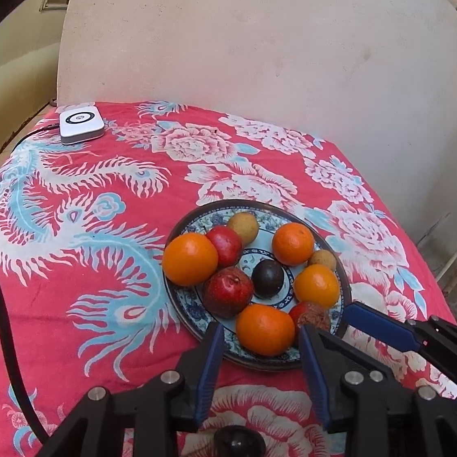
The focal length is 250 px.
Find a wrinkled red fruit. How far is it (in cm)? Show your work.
Position in the image: (228, 291)
Endpoints: (209, 311), (245, 274)
Size in pixels = sqrt((245 - 209)**2 + (311 - 274)**2) = 52 px
Actual size ~ 3.2 cm
Distance from the camera = focal length * actual size / size in pixels = 250 * 3.2 / 52 = 15.4 cm
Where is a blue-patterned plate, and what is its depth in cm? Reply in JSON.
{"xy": [187, 299], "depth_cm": 15.4}
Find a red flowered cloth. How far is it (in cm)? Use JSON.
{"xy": [71, 225], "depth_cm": 15.7}
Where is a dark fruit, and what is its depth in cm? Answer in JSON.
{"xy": [239, 446], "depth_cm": 9.9}
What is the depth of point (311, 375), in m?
0.090
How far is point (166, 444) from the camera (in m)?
0.050
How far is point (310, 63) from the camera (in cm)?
32.5
